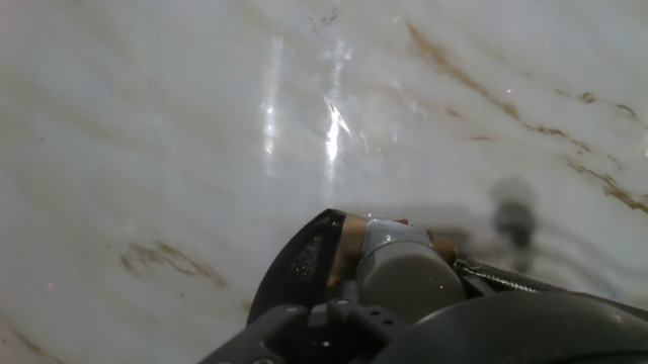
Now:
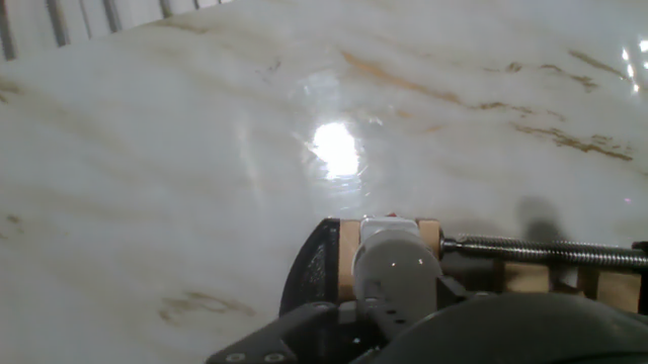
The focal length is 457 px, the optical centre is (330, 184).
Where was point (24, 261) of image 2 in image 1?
out of view
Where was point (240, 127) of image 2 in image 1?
[268, 75]
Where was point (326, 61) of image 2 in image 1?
[386, 29]
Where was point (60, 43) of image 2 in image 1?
out of view
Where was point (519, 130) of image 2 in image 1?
[573, 168]
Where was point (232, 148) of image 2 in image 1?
[253, 95]
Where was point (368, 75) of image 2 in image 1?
[427, 58]
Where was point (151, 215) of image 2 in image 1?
[140, 145]
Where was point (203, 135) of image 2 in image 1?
[223, 72]
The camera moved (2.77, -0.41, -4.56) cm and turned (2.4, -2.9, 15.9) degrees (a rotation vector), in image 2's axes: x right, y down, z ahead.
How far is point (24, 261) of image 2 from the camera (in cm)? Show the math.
Match in image 1: out of view, so can't triangulate
Estimated depth ≈ 36.3 cm
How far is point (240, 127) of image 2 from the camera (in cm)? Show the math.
Match in image 1: (268, 75)
Lens distortion: small
Without the rotation = (268, 75) rotated by (-2.4, 2.9, -15.9) degrees = (267, 113)
Parallax in x = 267 - 240 = 27 px
Pixels from centre = 267 - 330 = -63 px
Depth = (focal length × move right - pixels from centre × move ahead) / parallax = (457 × 2.77 - (-63) × (-4.56)) / 27 = (1265.89 - 287.28) / 27 = 978.61 / 27 = 36.2 cm
